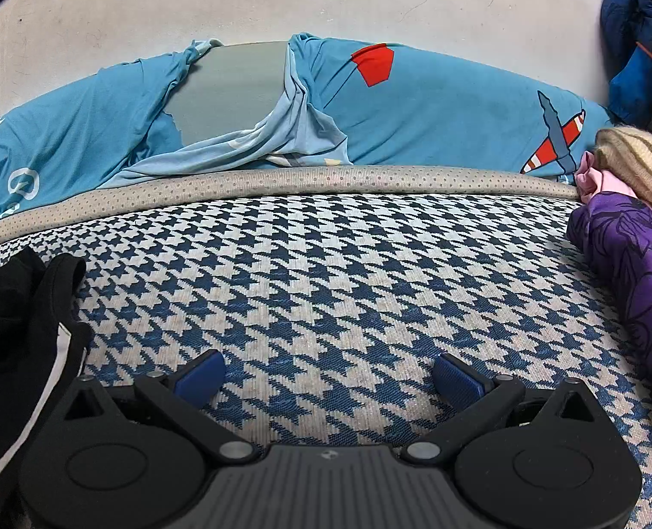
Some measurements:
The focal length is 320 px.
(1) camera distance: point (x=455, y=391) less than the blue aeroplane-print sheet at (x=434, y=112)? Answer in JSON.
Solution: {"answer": true}
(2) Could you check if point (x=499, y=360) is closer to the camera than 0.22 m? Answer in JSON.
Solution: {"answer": true}
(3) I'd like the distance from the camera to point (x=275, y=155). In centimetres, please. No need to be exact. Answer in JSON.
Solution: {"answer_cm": 31}
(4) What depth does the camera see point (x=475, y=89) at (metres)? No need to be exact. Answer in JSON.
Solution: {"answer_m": 0.32}
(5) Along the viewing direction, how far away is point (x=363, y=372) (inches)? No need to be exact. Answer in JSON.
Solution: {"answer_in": 6}
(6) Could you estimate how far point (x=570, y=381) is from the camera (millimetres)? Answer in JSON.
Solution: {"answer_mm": 72}
